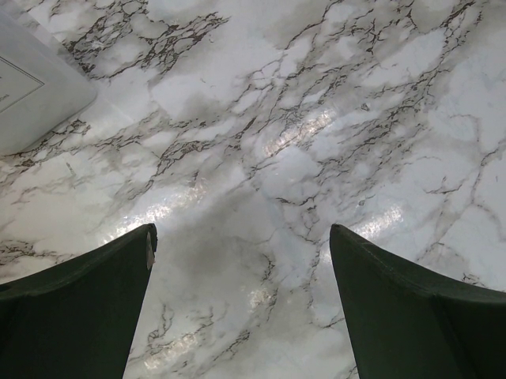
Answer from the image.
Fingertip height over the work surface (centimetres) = 6.9
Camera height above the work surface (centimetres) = 21.9
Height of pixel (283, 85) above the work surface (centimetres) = 0.0
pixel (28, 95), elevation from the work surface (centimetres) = 4.8
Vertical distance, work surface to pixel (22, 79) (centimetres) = 6.0
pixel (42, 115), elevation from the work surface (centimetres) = 2.4
